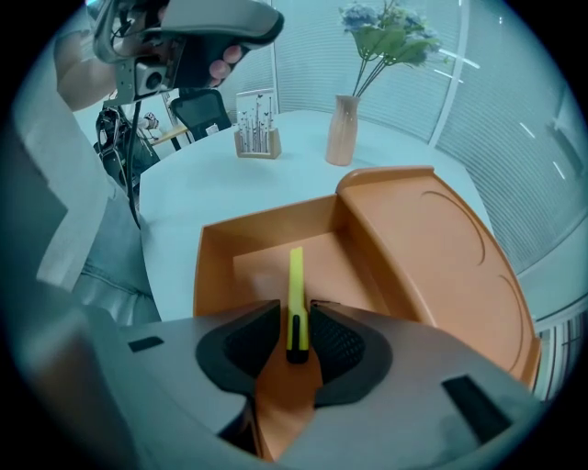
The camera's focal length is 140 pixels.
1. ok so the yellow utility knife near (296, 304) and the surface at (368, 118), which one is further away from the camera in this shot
the surface at (368, 118)
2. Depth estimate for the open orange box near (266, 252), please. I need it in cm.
about 15.2 cm
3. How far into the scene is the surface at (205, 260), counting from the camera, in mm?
about 94 mm
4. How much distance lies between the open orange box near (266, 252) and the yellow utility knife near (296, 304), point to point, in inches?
about 2.5 in
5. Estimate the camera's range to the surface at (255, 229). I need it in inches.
about 5.0 in
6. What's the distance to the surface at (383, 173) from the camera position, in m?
about 0.108 m
